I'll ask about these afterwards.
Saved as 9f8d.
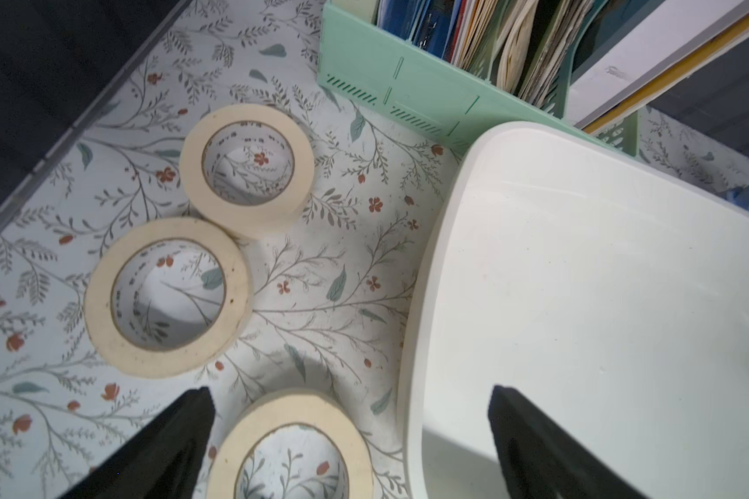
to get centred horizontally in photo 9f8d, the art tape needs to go right.
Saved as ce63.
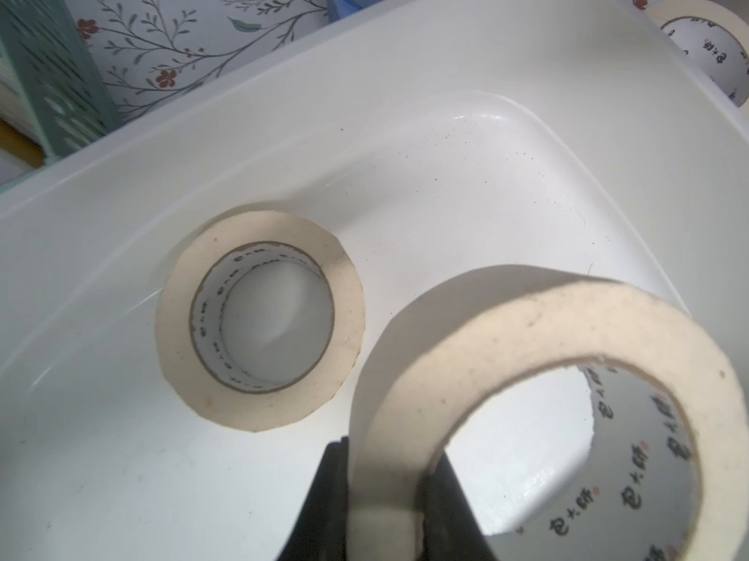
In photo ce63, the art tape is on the right.
